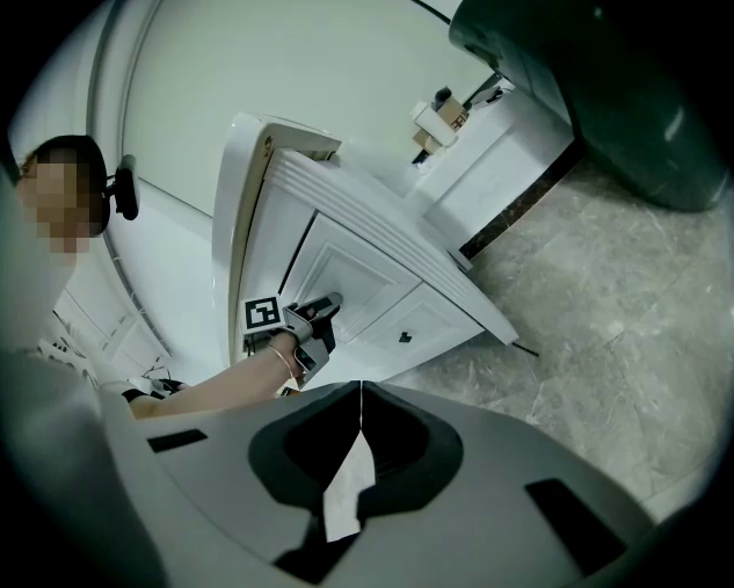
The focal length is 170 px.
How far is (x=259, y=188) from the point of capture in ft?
0.692

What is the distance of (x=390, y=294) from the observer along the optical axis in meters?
0.355

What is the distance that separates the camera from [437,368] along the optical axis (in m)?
0.655

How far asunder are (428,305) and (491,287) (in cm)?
44.2

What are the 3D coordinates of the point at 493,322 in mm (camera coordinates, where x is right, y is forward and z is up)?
(342, 415, -78)

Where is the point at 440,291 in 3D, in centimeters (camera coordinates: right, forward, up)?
(15.1, 34.9, 0.5)

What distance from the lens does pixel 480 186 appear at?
551 mm

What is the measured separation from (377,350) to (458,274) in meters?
0.318

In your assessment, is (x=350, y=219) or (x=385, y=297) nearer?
(x=350, y=219)

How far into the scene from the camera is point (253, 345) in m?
0.235

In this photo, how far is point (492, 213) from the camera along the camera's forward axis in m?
0.612

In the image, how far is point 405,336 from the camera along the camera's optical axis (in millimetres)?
444

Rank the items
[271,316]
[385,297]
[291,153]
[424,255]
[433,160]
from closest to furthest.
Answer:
[291,153]
[271,316]
[424,255]
[385,297]
[433,160]

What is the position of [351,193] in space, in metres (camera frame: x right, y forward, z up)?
(-0.021, 0.230, 0.143)

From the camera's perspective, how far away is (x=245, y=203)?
204 millimetres

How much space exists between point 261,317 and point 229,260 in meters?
0.128

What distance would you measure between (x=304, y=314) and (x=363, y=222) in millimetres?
179

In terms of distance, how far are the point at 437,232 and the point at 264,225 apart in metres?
0.653

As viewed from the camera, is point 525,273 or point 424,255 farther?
point 525,273

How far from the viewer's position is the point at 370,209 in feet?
0.805

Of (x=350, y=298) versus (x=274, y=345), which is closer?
(x=274, y=345)

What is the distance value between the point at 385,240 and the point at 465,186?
557 mm

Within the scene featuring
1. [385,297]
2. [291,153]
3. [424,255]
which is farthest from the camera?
[385,297]
